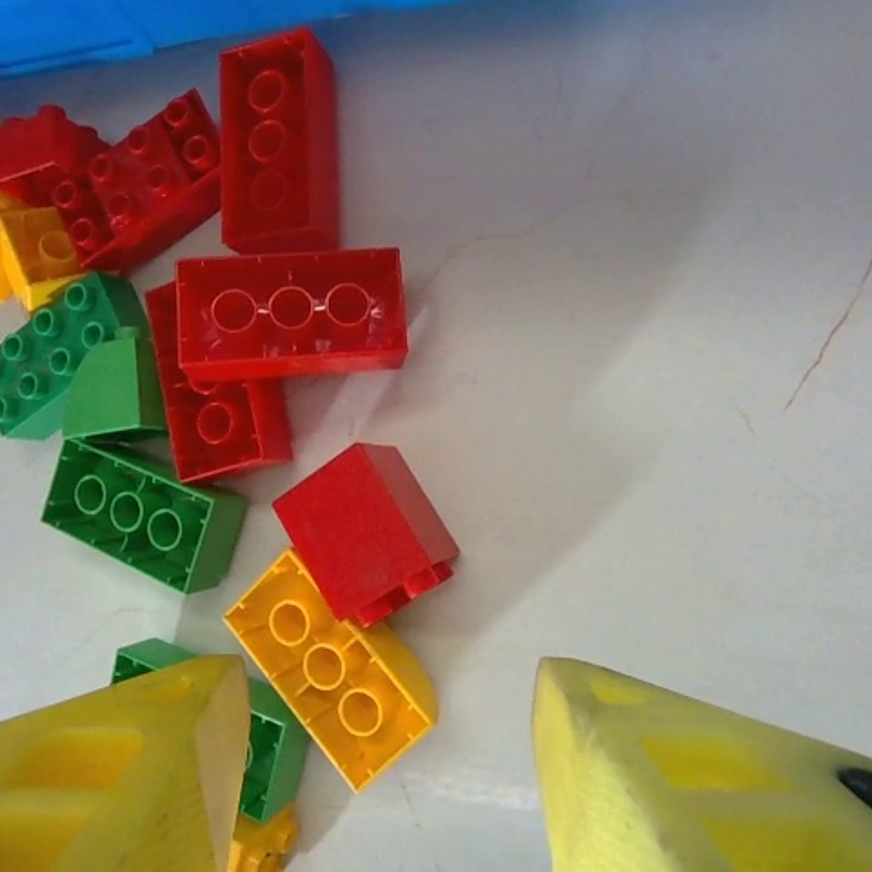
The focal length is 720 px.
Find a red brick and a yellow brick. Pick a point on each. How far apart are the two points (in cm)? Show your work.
Red brick: at (364, 531), depth ≈ 19.1 cm
Yellow brick: at (331, 669), depth ≈ 20.5 cm
Offset in the image plane ≈ 4.3 cm
Depth offset = 20.5 − 19.1 = 1.4 cm
Total distance = √(offset in the image plane² + depth offset²) = √(4.3² + 1.4²) = 4.5 cm
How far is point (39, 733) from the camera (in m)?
0.070
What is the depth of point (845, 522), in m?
0.178
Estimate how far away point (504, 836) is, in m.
0.203
